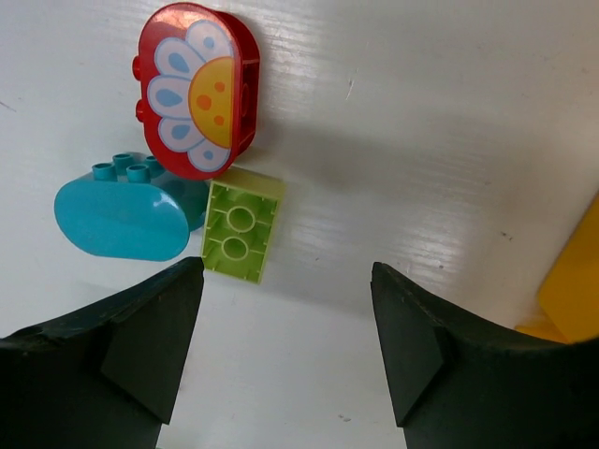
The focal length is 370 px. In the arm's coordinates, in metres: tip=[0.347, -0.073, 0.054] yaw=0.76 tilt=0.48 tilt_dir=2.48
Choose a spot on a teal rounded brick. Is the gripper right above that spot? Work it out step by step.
Teal rounded brick: at (120, 217)
Going straight down, the gripper lands at: (295, 226)
Error right in the image ≈ -0.075 m
Error up in the image ≈ 0.014 m
Image right, in the arm's axes = (cos(yaw), sin(yaw)) = (cos(0.76), sin(0.76)) = (0.725, 0.689)
Image up, in the arm's axes = (-sin(yaw), cos(yaw)) = (-0.689, 0.725)
Move = error right * image right + error up * image up = -0.075 * (0.725, 0.689) + 0.014 * (-0.689, 0.725) = (-0.064, -0.042) m
New position = tip + move = (0.347, -0.073) + (-0.064, -0.042) = (0.283, -0.115) m
Length of the move = sqrt((-0.064)^2 + (-0.042)^2) = 0.077 m
Lined up (within 0.02 m)? 0.077 >= 0.02, so no
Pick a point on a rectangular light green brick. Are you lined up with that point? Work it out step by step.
Rectangular light green brick: at (241, 229)
Going straight down, the gripper lands at: (295, 226)
Error right in the image ≈ -0.022 m
Error up in the image ≈ 0.007 m
Image right, in the arm's axes = (cos(yaw), sin(yaw)) = (cos(0.76), sin(0.76)) = (0.725, 0.689)
Image up, in the arm's axes = (-sin(yaw), cos(yaw)) = (-0.689, 0.725)
Move = error right * image right + error up * image up = -0.022 * (0.725, 0.689) + 0.007 * (-0.689, 0.725) = (-0.021, -0.010) m
New position = tip + move = (0.347, -0.073) + (-0.021, -0.010) = (0.326, -0.083) m
Length of the move = sqrt((-0.021)^2 + (-0.010)^2) = 0.023 m
Lined up (within 0.02 m)? 0.023 >= 0.02, so no
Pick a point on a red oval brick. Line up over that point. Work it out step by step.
Red oval brick: at (197, 89)
Going straight down, the gripper lands at: (295, 226)
Error right in the image ≈ -0.033 m
Error up in the image ≈ 0.068 m
Image right, in the arm's axes = (cos(yaw), sin(yaw)) = (cos(0.76), sin(0.76)) = (0.725, 0.689)
Image up, in the arm's axes = (-sin(yaw), cos(yaw)) = (-0.689, 0.725)
Move = error right * image right + error up * image up = -0.033 * (0.725, 0.689) + 0.068 * (-0.689, 0.725) = (-0.071, 0.027) m
New position = tip + move = (0.347, -0.073) + (-0.071, 0.027) = (0.276, -0.046) m
Length of the move = sqrt((-0.071)^2 + 0.027^2) = 0.076 m
Lined up before the move (within 0.02 m)? 0.076 >= 0.02, so no
